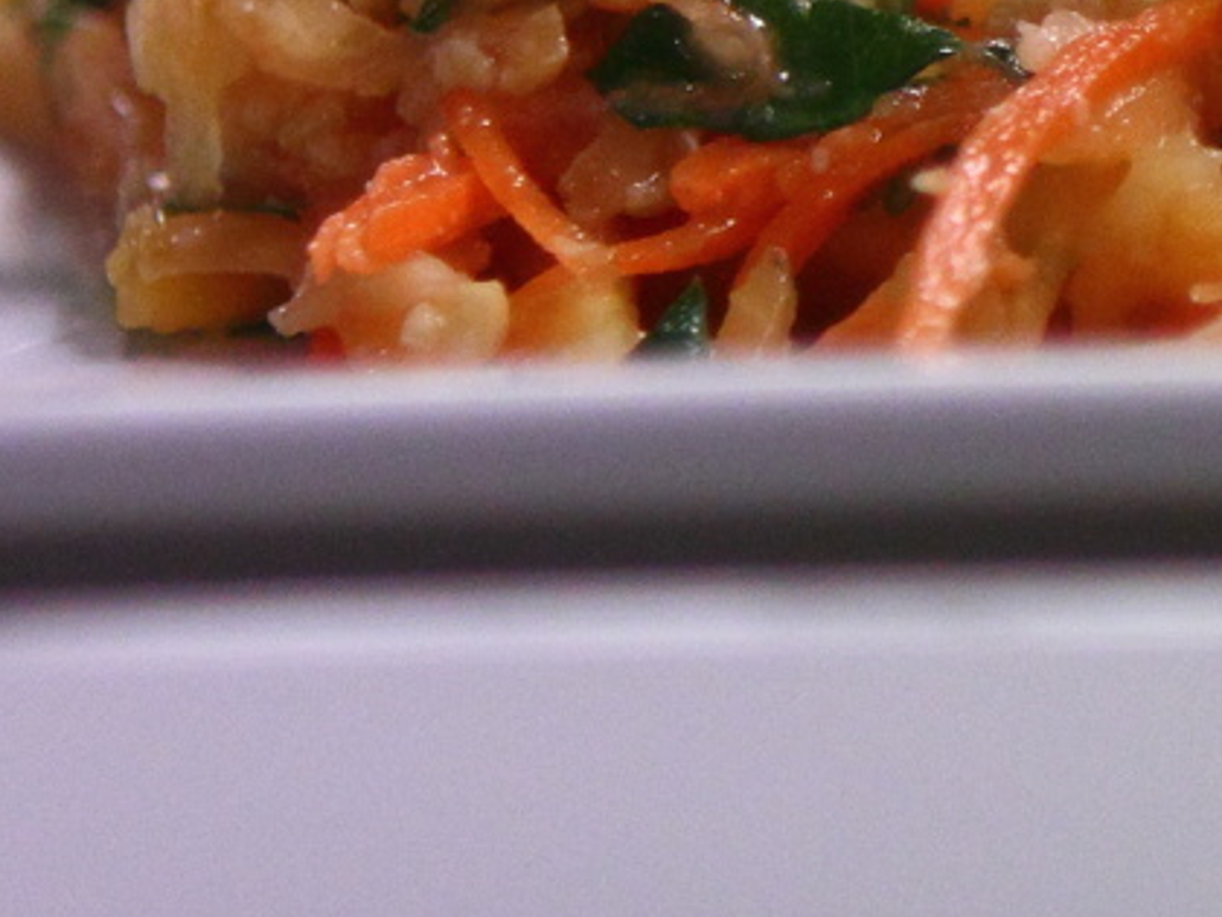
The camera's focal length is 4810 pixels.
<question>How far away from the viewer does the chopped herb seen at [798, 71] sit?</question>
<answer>Depth: 0.255 meters.</answer>
